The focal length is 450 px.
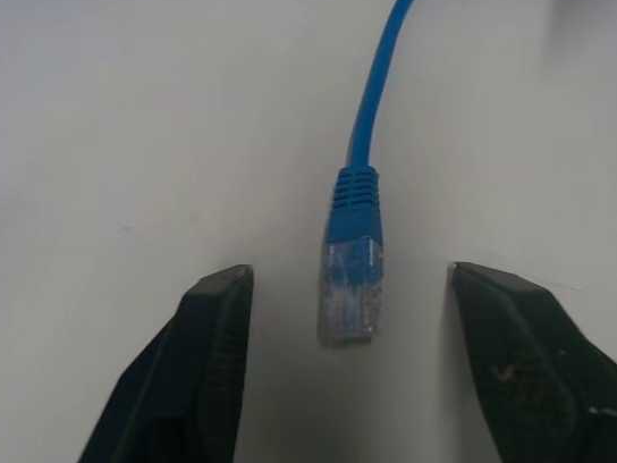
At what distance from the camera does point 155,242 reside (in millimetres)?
110

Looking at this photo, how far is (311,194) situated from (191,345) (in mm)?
53

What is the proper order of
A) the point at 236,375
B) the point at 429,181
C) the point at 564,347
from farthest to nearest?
the point at 429,181, the point at 236,375, the point at 564,347

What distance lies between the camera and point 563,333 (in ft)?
0.218

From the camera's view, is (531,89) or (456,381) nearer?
(456,381)

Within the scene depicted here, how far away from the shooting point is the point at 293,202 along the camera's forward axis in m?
0.110

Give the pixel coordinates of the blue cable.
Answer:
(352, 270)

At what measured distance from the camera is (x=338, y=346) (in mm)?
94

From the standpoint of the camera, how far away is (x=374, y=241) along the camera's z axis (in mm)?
97

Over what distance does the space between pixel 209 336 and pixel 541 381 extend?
0.050 metres

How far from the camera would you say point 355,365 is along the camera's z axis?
0.093 metres

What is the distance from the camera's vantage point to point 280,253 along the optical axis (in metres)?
0.105

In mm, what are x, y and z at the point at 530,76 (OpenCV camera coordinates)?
(62, -43, 124)

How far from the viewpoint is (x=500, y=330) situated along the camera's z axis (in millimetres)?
77

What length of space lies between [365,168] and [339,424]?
0.057m

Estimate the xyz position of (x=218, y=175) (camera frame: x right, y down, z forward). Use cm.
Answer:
(-2.3, -1.5, 11.6)

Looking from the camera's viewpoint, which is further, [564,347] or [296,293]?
[296,293]

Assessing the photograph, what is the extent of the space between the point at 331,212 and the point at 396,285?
0.073 ft
